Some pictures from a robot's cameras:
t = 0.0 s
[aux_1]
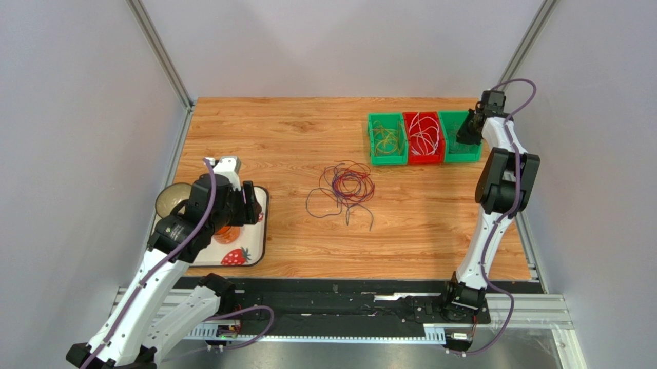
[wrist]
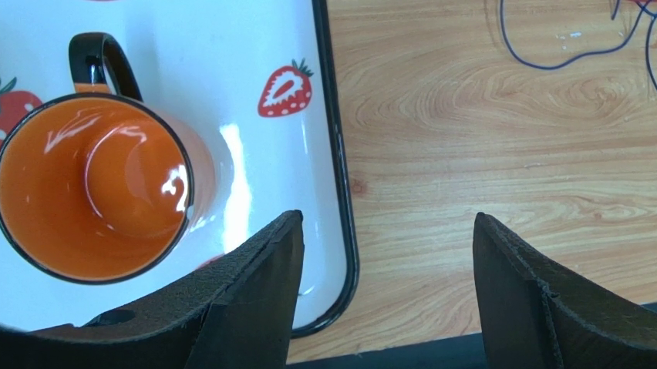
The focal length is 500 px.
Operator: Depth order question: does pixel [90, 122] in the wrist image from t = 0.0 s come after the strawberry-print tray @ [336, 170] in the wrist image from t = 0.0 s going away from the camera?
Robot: No.
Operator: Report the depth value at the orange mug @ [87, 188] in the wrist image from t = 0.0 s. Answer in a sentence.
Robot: I'd say 0.319 m.
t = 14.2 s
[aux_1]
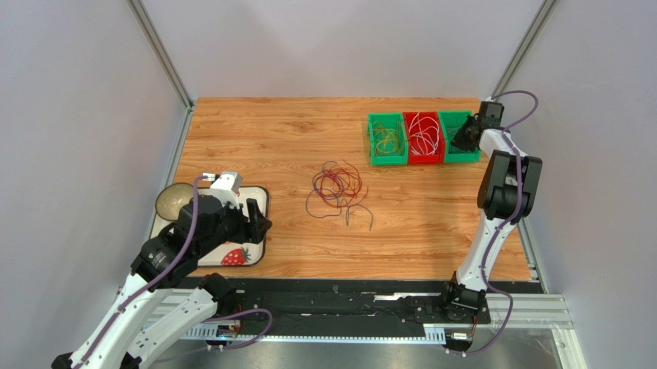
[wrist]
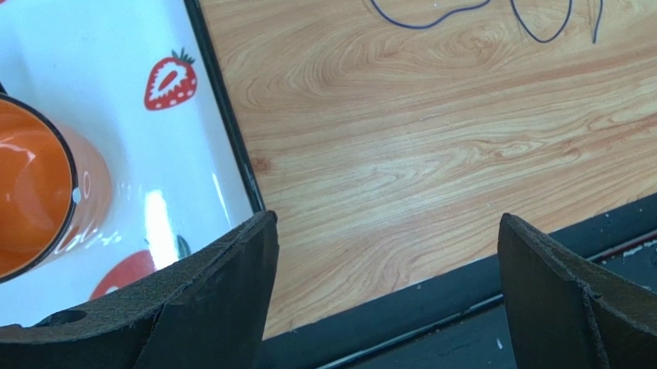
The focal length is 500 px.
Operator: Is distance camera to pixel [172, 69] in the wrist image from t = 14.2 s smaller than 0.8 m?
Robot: Yes.
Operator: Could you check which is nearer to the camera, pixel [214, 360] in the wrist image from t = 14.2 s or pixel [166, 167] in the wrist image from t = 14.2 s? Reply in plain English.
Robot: Should be pixel [214, 360] in the wrist image from t = 14.2 s.
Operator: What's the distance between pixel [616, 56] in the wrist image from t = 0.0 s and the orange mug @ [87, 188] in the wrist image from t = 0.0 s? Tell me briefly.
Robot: Looks like 0.375 m.
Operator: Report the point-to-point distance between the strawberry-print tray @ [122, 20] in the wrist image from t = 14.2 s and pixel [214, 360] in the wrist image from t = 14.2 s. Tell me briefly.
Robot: Estimated: 0.296 m.
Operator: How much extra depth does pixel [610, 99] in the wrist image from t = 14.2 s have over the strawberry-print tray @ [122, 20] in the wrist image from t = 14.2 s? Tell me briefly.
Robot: Roughly 0.074 m farther from the camera.
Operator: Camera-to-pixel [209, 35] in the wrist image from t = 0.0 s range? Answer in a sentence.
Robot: I'd estimate 0.326 m.
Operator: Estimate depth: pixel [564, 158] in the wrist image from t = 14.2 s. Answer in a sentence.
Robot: Pixel [564, 158] in the wrist image from t = 14.2 s sits about 0.399 m away.
